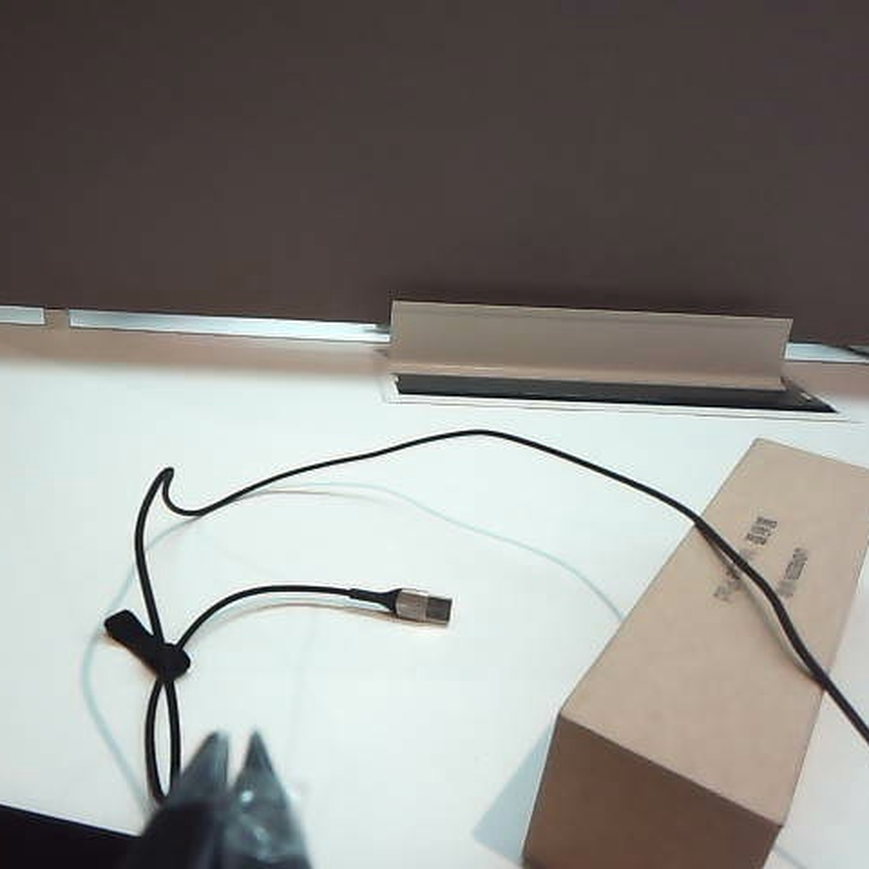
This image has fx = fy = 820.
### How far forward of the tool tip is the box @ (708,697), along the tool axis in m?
It's 0.132 m.

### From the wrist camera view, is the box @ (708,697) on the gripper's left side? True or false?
False

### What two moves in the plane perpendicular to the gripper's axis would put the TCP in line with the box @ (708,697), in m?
Go 0.137 m right and 0.127 m down.

